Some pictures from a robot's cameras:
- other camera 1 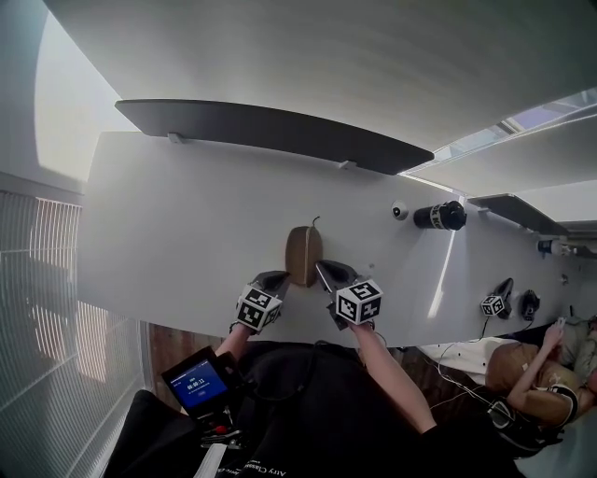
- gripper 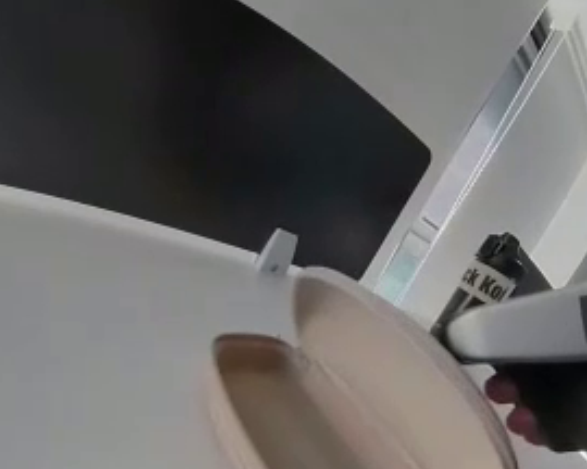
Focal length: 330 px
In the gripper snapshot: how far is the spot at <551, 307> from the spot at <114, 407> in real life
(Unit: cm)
Around 21.1 cm.
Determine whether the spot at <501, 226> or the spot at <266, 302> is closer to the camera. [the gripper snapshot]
I'd say the spot at <266, 302>.
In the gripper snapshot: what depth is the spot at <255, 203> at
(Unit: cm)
It's about 41.1 cm away.
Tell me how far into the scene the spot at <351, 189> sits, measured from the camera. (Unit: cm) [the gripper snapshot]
Its depth is about 45.5 cm.
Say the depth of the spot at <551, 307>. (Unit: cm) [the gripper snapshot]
Close to 10.5 cm.
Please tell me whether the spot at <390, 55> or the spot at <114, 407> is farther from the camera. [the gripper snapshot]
Farther: the spot at <390, 55>
